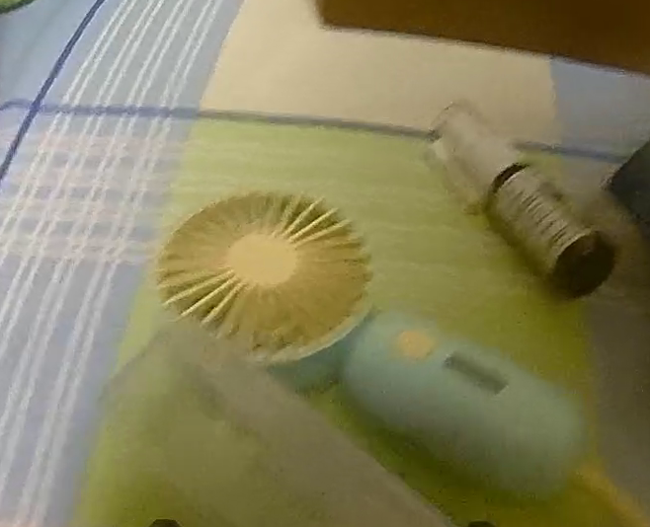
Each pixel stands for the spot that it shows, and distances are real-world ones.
What's the spatial distance between point x=546, y=297 and point x=636, y=332?

33 millimetres.

Point x=626, y=341: less than 500 millimetres from camera?

Yep.

Next: point x=546, y=297 or point x=392, y=95, which is closer to the camera?

Point x=546, y=297.

